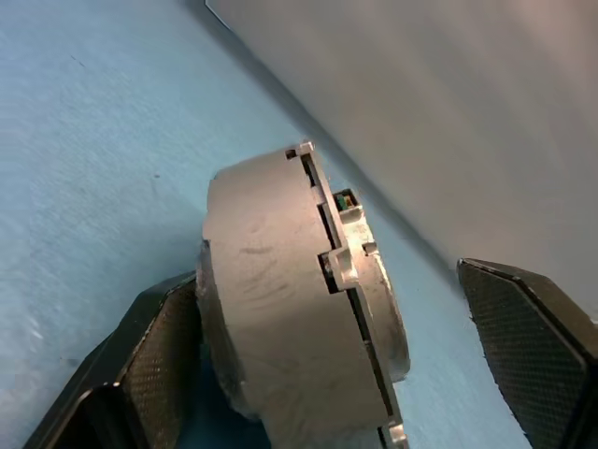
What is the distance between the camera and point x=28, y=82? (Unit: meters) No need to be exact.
~0.12 m
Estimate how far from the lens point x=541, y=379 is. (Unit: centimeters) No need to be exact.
~7 cm
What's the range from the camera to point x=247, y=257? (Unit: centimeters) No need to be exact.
~8 cm
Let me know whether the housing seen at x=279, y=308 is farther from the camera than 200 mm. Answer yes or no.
no
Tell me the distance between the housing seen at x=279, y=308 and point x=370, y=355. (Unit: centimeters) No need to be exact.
~2 cm
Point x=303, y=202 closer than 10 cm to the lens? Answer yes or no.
yes
